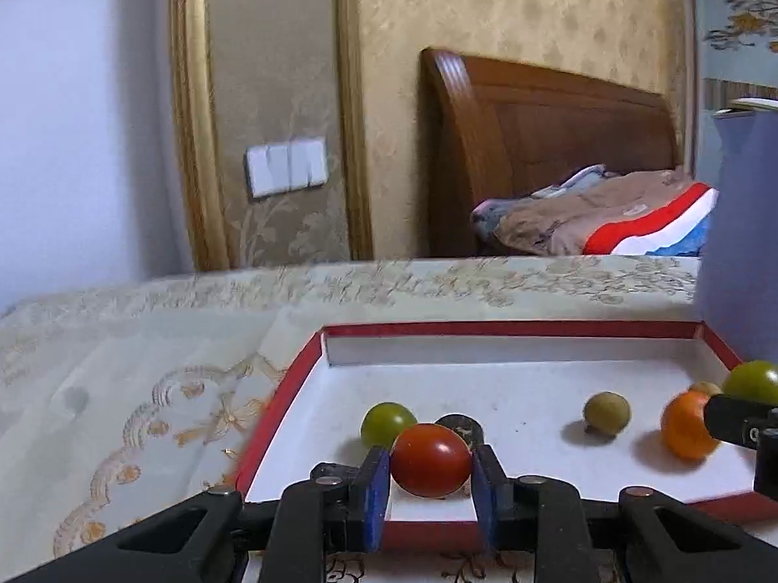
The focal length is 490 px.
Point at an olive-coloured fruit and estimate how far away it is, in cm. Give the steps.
Location: (606, 412)
Endpoints: (599, 436), (613, 392)
Apparent size = √((613 - 599)² + (436 - 392)²) = 46 px
Physical size ≈ 2.9 cm
Distance = focal length × physical size / apparent size = 490 × 2.9 / 46 = 30.9 cm
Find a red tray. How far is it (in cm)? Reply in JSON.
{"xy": [277, 409], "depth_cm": 29.8}
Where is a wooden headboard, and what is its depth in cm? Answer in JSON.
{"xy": [539, 154], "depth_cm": 140.0}
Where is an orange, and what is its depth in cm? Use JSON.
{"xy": [683, 435], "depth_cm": 26.7}
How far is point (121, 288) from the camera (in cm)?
59.3
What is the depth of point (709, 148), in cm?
303.3
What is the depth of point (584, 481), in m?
0.27
